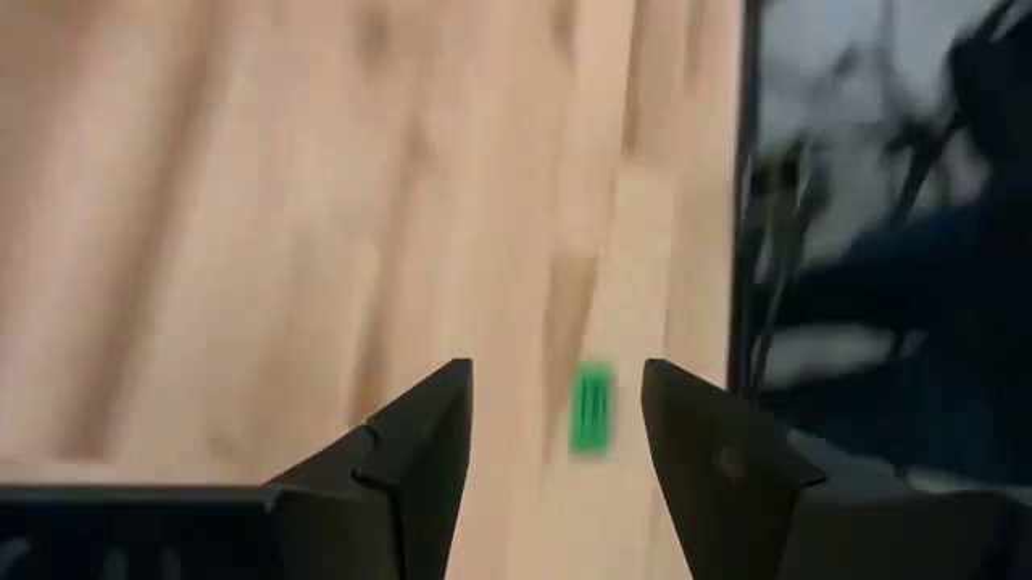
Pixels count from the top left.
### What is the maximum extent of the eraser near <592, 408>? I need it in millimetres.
Roughly 53 millimetres

